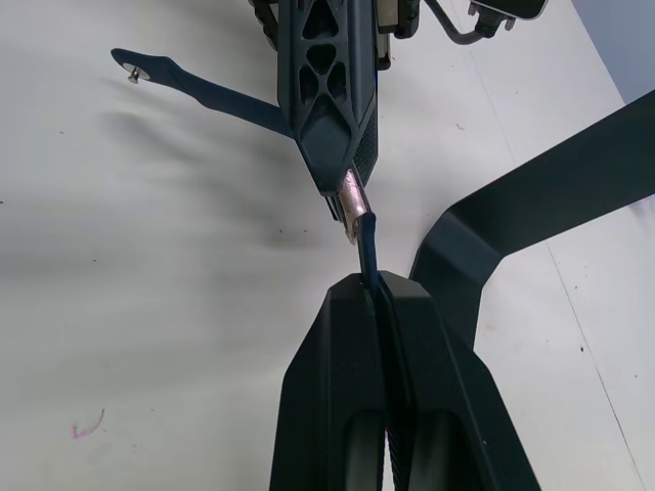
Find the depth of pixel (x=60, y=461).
11.7 centimetres

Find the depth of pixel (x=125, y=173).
16.0 centimetres

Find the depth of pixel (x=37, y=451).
11.5 centimetres

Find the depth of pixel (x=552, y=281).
30.2 centimetres

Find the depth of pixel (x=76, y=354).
12.9 centimetres

